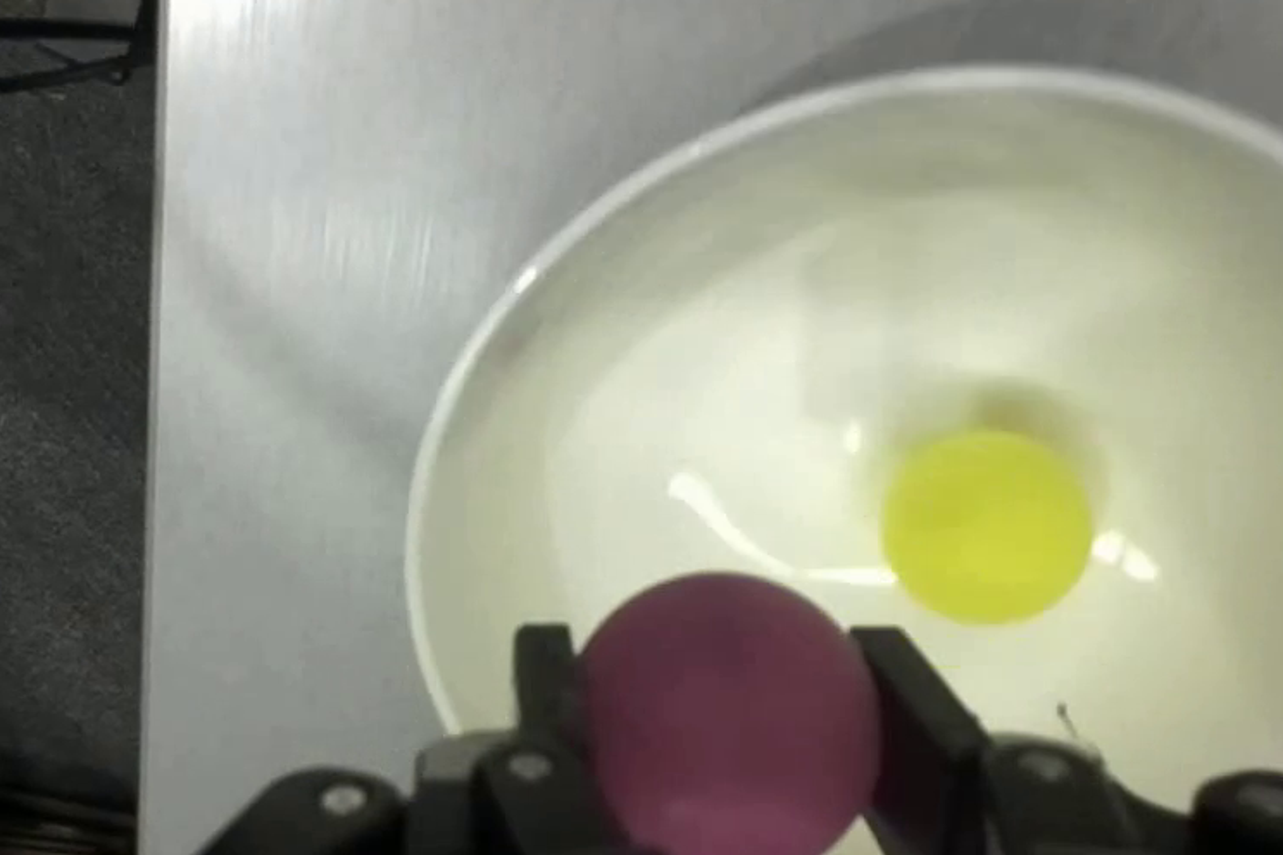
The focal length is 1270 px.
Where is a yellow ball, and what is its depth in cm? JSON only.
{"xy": [987, 528], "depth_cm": 24.8}
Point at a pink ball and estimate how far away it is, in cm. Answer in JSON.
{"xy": [730, 766], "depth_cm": 14.9}
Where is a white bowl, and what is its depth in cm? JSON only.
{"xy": [1276, 438], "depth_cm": 22.8}
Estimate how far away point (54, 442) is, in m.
1.218
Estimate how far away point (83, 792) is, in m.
1.422
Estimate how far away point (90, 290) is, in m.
1.135
